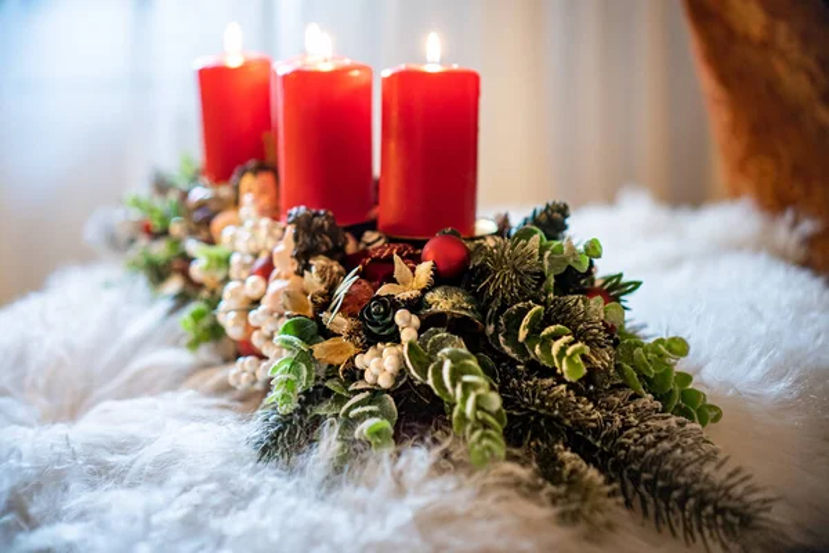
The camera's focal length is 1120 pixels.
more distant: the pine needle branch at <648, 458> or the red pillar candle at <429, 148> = the red pillar candle
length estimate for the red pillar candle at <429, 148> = 131mm
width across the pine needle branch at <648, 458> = 54mm
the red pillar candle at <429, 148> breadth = 62mm
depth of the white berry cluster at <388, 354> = 646mm
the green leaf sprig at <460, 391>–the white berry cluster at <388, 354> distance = 63mm
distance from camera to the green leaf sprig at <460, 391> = 600mm
